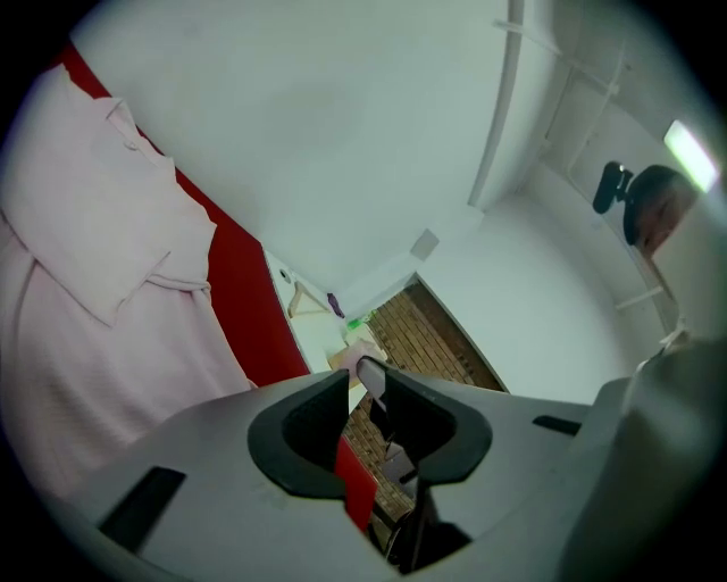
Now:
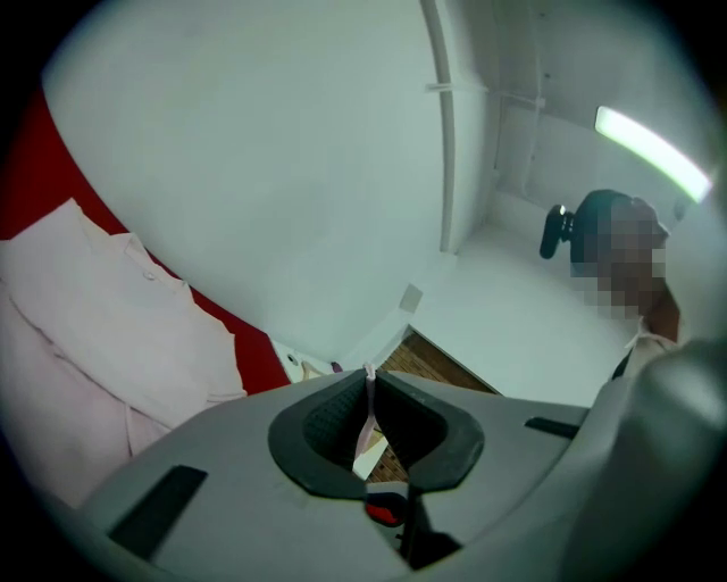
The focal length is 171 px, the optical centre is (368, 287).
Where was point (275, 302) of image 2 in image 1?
[274, 205]
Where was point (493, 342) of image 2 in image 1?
[497, 312]
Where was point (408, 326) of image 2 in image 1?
[414, 274]
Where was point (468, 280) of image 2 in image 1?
[488, 242]
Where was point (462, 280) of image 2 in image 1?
[482, 241]
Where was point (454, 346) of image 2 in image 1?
[458, 305]
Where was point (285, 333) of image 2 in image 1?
[282, 247]
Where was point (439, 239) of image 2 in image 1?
[469, 189]
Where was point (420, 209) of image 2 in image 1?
[460, 145]
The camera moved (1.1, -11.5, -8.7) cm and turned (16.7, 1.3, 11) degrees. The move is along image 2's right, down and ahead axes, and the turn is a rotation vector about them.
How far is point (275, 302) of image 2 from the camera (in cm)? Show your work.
Match in image 1: (274, 205)
Lens distortion: too large to triangulate
Depth ≈ 61.6 cm
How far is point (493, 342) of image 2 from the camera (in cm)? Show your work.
Match in image 1: (497, 312)
Lens distortion: too large to triangulate
Depth ≈ 112.8 cm
